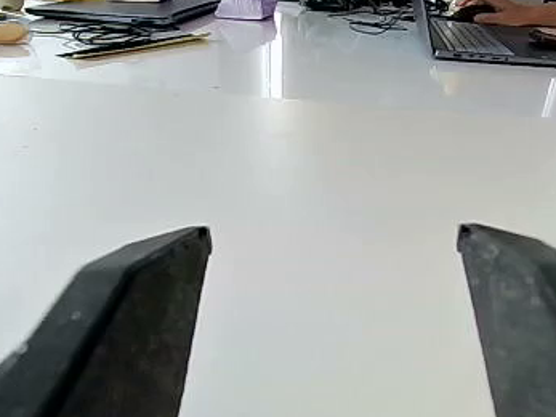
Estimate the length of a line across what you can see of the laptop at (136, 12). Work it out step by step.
Physical size ≈ 27.7 cm
Opposite edges: (42, 17), (215, 9)
Size in pixels = √((215 - 42)² + (17 - 9)²) = 173 px
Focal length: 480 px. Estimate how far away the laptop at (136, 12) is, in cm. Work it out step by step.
Distance = focal length · physical size / size in pixels = 480 · 27.7 / 173 = 76.9 cm
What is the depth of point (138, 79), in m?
0.50
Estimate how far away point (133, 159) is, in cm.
33.1
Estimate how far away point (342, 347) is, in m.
0.19
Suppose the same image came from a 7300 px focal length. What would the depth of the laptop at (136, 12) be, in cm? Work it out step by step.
Distance = focal length · physical size / size in pixels = 7300 · 27.7 / 173 = 1168.8 cm
